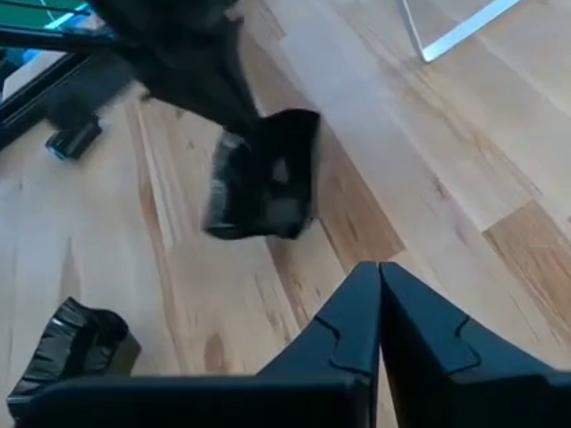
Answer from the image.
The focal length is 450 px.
50 centimetres — is point <509, 147> closer than that to the camera?
a. Yes
b. No
a
If you measured from the camera, how much farther would point <55, 355> be than point <542, 424>?
a. 32.4 centimetres
b. 20.4 centimetres
a
What distance is point <147, 257> from the camera at?
a. 189.0 centimetres
b. 87.4 centimetres
c. 40.4 centimetres
c
Depth ordering question: point <243, 358> in front of point <25, 206> relative to the camera?
a. No
b. Yes
b
how far away is point <84, 323> from the camera in this shot
a. 4.1 centimetres
b. 17.4 centimetres
c. 8.4 centimetres
d. 35.8 centimetres
d
Checking: how far is point <147, 257> from point <25, 206>?
a. 15.3 centimetres
b. 23.2 centimetres
b
